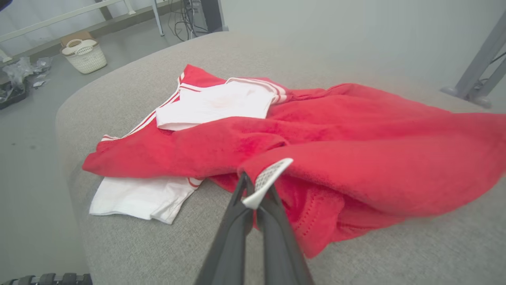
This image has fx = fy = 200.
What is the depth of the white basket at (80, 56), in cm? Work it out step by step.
Real size ≈ 20.1 cm
Endpoints: (70, 62), (99, 47)
Size in pixels = √((99 − 70)² + (62 − 47)²) = 33 px
Distance = focal length × real size ÷ size in pixels = 200 × 20.1 ÷ 33 = 121.8 cm
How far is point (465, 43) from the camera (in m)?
0.412
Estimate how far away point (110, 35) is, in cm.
176.7
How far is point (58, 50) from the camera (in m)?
1.580
